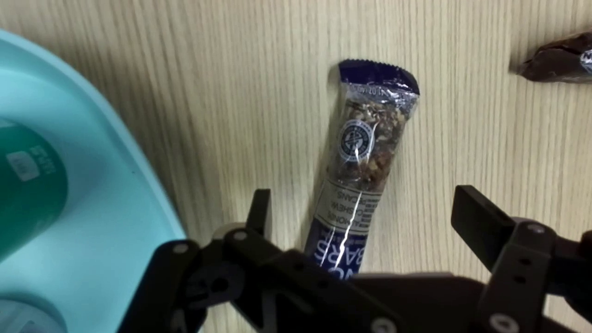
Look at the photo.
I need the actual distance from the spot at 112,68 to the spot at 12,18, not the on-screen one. Straight line: 0.041 metres.
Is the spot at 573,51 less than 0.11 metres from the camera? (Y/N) N
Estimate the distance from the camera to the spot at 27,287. Depth: 0.170 metres.
